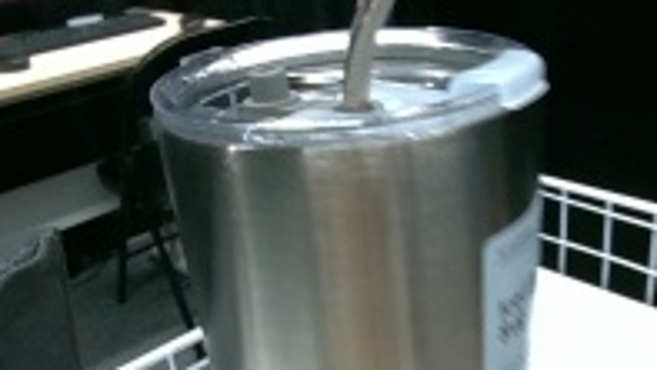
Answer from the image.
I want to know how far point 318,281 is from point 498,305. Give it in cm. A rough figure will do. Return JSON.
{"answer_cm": 4}

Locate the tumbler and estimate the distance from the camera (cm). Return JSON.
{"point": [378, 355], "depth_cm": 14}

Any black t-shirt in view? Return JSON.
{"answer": false}

